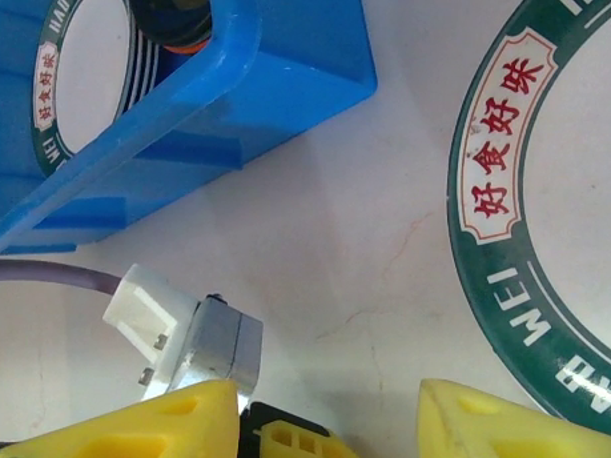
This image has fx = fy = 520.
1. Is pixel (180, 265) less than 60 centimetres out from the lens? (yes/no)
yes
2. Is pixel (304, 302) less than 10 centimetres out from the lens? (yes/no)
no
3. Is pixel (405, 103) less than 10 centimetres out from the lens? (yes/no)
no
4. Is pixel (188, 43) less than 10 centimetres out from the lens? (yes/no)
no
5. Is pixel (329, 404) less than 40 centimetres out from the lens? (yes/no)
yes
